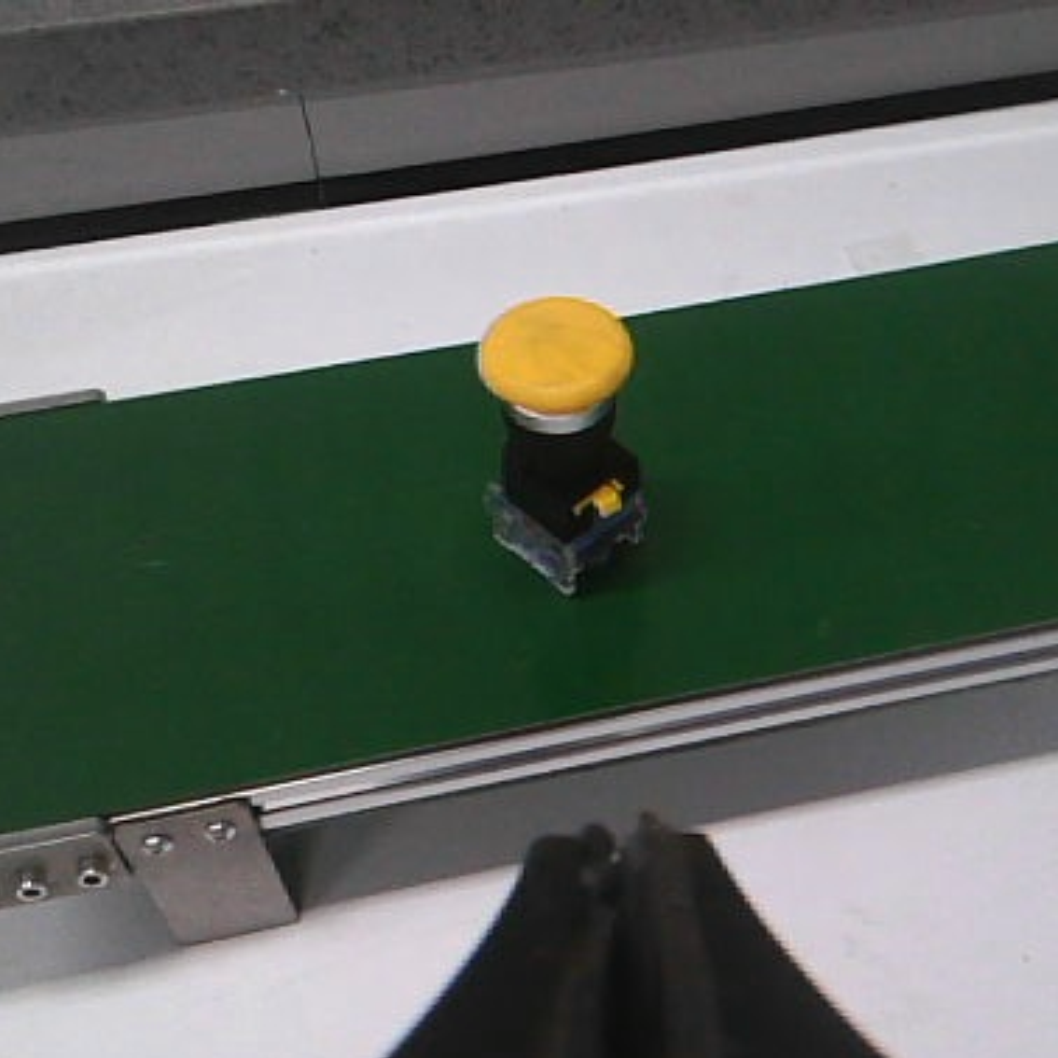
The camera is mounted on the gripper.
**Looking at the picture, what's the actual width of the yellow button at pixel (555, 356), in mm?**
38 millimeters.

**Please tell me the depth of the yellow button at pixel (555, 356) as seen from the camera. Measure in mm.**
338 millimeters.

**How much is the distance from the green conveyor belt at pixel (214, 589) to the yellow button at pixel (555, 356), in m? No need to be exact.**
0.12 meters.

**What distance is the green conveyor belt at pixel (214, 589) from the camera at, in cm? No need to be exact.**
39 centimeters.

